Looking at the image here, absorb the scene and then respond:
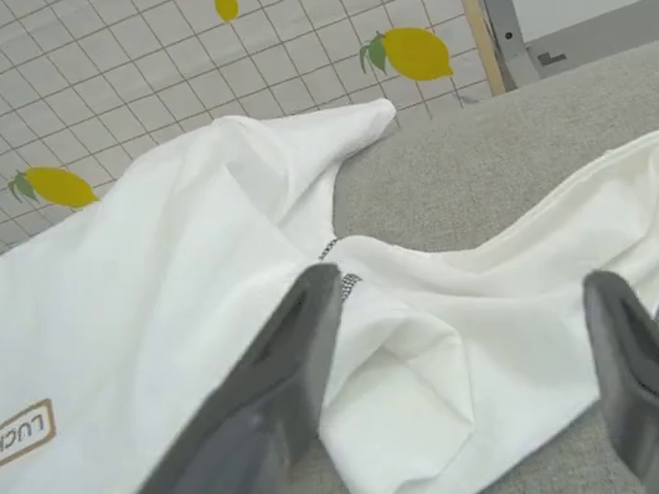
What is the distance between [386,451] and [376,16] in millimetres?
700

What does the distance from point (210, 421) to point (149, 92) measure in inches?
34.89

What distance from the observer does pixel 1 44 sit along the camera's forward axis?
2.857 ft

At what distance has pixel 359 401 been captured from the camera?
21.6 centimetres

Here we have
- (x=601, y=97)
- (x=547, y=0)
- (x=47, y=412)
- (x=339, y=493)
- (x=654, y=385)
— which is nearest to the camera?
(x=654, y=385)

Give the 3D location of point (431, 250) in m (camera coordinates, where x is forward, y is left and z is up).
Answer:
(0.271, -0.046, -0.001)

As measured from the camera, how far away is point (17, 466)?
0.266 m

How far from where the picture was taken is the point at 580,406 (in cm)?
18.5

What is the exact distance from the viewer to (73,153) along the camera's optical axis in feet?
3.208

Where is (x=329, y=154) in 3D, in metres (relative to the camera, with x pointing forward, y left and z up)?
(0.360, -0.001, 0.054)

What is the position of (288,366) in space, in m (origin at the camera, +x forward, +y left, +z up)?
(0.086, 0.005, -0.016)

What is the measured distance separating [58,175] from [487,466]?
3.137 ft

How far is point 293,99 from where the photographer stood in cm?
88.5

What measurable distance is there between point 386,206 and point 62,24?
698 millimetres

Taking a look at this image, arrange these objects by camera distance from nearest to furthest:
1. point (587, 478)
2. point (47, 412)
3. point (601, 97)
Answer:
point (587, 478), point (47, 412), point (601, 97)

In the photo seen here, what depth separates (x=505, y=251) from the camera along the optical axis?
0.233 m

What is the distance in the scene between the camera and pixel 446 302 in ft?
0.739

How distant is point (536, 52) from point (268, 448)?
3.405ft

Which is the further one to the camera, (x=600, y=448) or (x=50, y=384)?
(x=50, y=384)

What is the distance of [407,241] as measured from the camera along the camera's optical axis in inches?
11.23

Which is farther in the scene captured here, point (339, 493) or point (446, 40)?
point (446, 40)

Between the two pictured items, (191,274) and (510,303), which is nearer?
(510,303)

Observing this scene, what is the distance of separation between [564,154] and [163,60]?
2.293 feet
